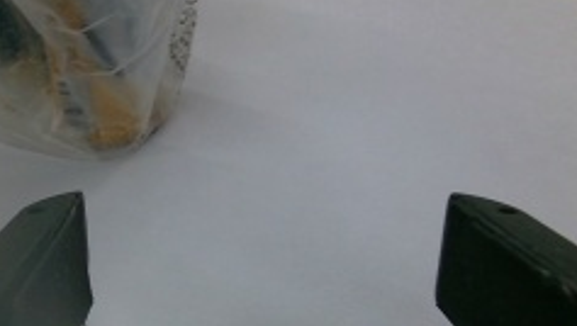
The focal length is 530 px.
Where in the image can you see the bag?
[6, 20]

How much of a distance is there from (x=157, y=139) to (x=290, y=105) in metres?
0.074

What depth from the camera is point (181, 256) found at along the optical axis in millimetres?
202

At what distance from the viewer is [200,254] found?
204mm

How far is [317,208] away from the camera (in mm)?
227

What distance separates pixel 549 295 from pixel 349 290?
0.123m

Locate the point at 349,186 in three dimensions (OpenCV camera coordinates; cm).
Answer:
(2.6, 1.0, 23.8)

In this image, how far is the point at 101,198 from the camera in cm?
22.8

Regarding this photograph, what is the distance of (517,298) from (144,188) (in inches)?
7.20

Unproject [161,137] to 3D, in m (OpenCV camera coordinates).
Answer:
(-0.065, -0.013, 0.266)

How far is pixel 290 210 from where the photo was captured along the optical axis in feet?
0.737

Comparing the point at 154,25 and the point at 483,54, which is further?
the point at 483,54

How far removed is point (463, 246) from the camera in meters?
0.091

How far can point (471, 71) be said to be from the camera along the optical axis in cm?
31.7

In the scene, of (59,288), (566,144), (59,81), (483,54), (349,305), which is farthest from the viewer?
(483,54)

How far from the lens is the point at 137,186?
0.235m

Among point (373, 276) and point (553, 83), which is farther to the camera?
point (553, 83)

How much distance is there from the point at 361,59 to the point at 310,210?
137 millimetres
